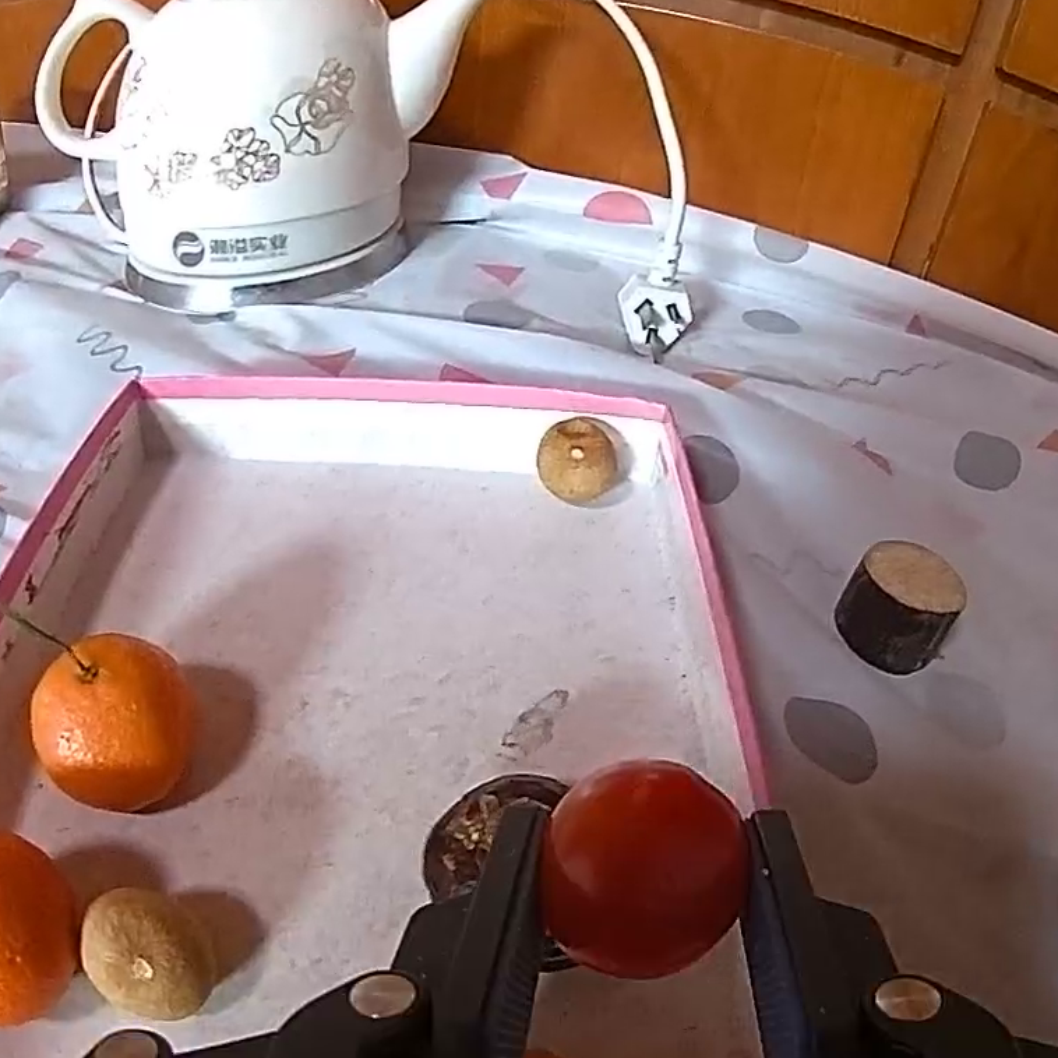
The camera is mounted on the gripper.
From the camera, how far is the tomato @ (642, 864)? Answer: 10.4 centimeters.
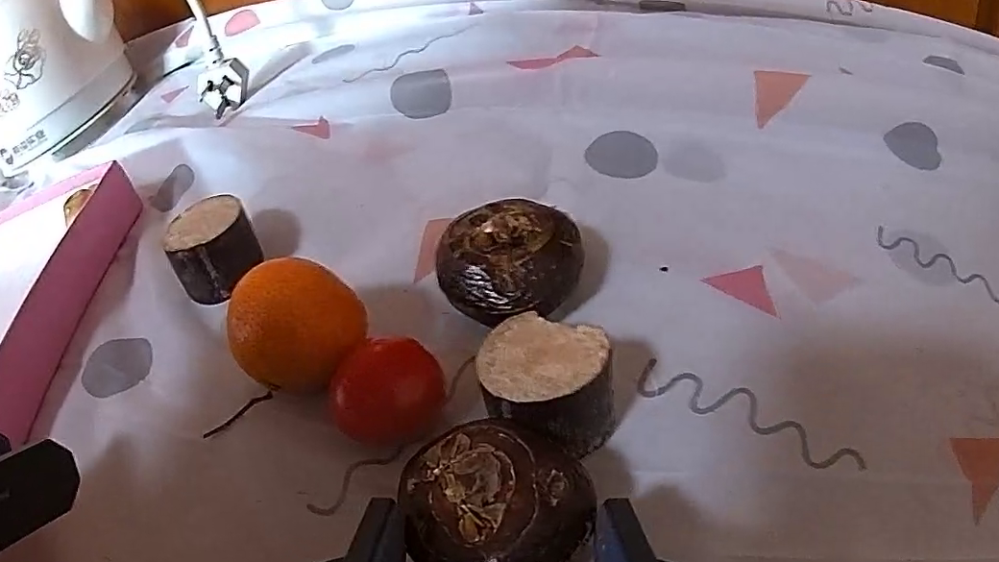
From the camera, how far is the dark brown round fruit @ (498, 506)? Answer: 11.8 centimeters.
